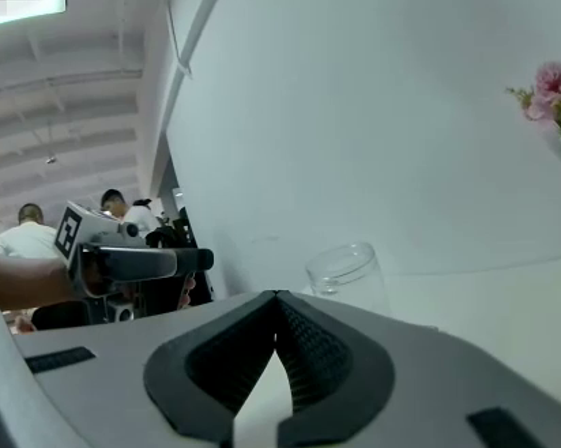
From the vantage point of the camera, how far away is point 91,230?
19.9 centimetres

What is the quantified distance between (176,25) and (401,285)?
6.202 feet

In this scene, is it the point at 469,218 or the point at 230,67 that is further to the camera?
the point at 230,67

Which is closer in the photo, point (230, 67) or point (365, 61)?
point (365, 61)

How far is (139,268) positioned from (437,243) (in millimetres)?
558

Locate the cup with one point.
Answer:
(343, 273)

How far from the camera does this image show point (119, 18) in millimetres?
1138

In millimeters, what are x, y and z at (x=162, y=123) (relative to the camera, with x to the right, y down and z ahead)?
(-1163, -943, 1673)

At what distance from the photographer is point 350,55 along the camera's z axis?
1.296 ft

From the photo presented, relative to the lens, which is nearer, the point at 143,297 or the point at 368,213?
the point at 143,297

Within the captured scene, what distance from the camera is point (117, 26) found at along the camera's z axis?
1247 mm

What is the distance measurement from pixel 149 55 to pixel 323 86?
250.2 cm

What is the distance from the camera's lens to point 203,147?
1.202 m

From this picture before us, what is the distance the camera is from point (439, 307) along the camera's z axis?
1.114 ft

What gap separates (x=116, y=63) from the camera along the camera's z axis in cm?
165.5

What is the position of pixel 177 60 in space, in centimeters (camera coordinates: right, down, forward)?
(-69.2, -104.9, 99.7)

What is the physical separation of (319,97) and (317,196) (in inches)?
12.15

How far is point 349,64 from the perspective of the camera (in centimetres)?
40.9
